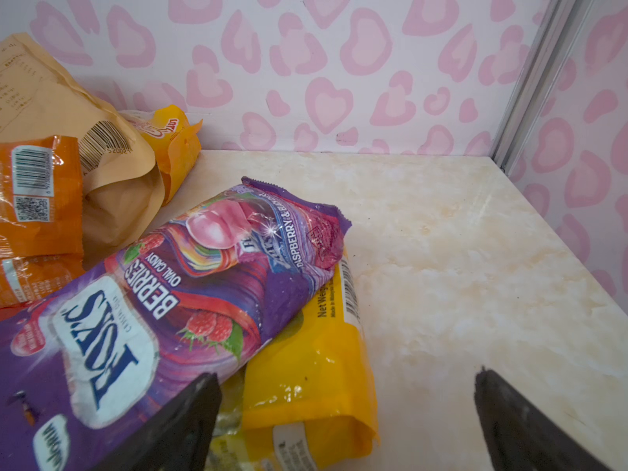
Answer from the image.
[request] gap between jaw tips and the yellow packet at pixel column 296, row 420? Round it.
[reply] 0.03 metres
